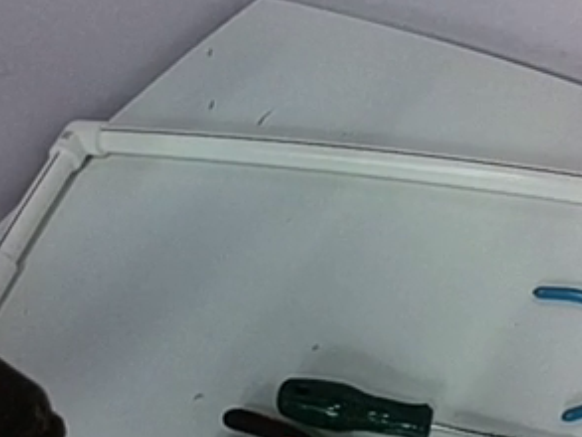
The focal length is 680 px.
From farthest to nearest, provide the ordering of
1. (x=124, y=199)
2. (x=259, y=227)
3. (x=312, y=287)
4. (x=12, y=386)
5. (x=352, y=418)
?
1. (x=124, y=199)
2. (x=259, y=227)
3. (x=312, y=287)
4. (x=352, y=418)
5. (x=12, y=386)

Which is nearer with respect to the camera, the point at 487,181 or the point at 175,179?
the point at 487,181

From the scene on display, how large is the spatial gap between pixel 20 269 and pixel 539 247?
434 mm

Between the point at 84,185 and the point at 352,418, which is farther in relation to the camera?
the point at 84,185

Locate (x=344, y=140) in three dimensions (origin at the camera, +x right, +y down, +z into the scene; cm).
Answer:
(4.8, -7.1, 61.2)

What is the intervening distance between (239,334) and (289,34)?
0.390 meters

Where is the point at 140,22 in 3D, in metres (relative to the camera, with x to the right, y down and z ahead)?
(-0.162, -0.211, 0.705)

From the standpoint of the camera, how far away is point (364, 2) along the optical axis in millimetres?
756

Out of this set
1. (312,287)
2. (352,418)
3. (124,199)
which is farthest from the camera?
(124,199)

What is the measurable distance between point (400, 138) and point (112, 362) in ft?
1.022

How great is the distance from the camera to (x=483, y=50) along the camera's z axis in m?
0.702

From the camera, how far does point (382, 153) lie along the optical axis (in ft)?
1.870

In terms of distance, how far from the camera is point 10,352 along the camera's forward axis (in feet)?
1.680

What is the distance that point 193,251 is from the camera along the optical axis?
21.65 inches

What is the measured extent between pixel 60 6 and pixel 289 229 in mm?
311

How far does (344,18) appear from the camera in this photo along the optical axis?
2.462 feet

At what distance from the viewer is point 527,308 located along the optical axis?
462mm

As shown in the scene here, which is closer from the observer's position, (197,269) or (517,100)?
(197,269)

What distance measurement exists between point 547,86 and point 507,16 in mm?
87

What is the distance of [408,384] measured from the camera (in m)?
0.438

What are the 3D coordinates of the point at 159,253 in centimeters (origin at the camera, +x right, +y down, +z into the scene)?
(-10.7, 2.7, 55.4)

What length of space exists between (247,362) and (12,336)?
0.669ft

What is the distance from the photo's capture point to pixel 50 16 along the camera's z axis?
1.983 ft
